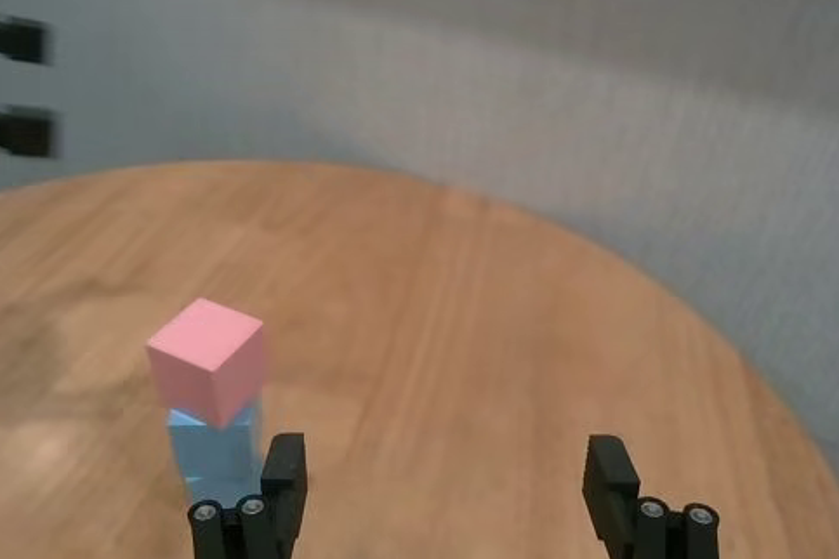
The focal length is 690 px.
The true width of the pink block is 44mm.
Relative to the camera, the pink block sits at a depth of 232mm.
